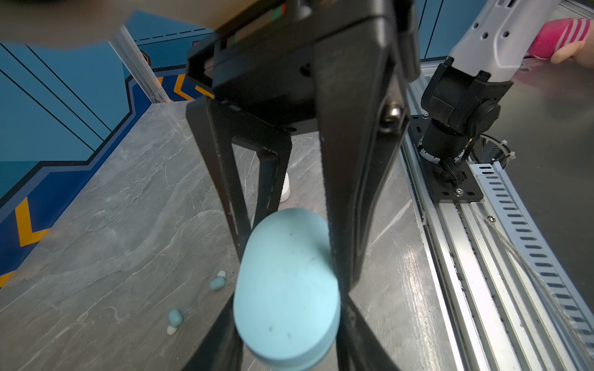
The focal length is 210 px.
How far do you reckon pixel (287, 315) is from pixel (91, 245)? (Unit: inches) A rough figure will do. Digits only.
19

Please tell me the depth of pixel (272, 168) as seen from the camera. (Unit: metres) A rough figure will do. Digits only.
0.13

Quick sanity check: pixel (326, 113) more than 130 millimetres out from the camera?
No

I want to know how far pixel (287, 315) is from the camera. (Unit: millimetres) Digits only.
73

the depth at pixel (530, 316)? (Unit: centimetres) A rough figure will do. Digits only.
24

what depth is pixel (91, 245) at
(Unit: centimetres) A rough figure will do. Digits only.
39

